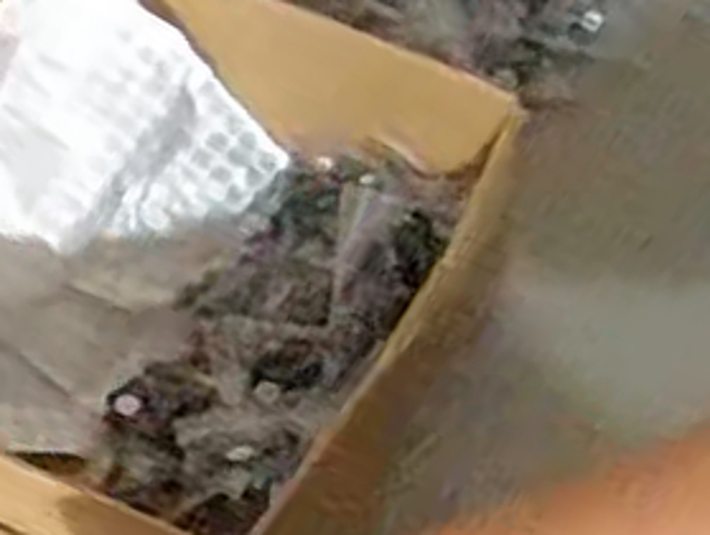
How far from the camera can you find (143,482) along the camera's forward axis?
2.183 feet

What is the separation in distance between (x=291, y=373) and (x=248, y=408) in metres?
0.024

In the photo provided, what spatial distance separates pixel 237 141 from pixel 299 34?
7.3cm

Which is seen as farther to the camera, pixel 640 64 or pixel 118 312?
pixel 640 64

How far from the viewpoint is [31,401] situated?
2.304ft

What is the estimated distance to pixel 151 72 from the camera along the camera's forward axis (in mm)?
721

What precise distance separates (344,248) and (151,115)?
0.113m

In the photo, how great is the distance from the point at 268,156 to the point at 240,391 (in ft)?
0.451

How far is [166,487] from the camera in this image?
66.0 cm

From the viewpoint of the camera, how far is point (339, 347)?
26.14 inches

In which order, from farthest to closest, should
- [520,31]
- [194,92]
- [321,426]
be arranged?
[520,31], [194,92], [321,426]

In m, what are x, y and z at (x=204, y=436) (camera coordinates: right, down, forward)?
(-0.065, 0.073, 0.669)

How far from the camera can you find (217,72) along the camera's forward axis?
2.431ft

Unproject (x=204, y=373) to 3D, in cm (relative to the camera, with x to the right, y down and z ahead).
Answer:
(-6.7, 4.7, 69.3)

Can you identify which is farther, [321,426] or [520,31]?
[520,31]

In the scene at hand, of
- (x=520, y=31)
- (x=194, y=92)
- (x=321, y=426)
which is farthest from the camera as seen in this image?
(x=520, y=31)

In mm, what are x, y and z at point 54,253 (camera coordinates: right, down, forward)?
(-136, -6, 698)

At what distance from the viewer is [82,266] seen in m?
0.709

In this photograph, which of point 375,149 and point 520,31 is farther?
point 520,31

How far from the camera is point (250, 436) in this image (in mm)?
656

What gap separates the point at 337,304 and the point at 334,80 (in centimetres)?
10.9

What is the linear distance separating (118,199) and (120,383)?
8.5 centimetres

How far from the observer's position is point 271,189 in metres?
0.765
